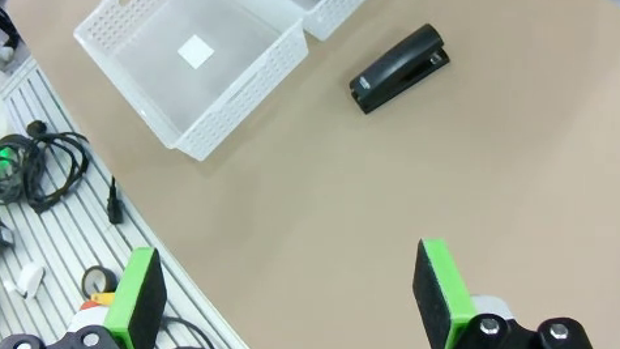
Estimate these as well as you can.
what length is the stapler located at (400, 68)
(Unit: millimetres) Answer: 116 millimetres
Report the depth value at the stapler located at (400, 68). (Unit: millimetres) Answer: 497 millimetres
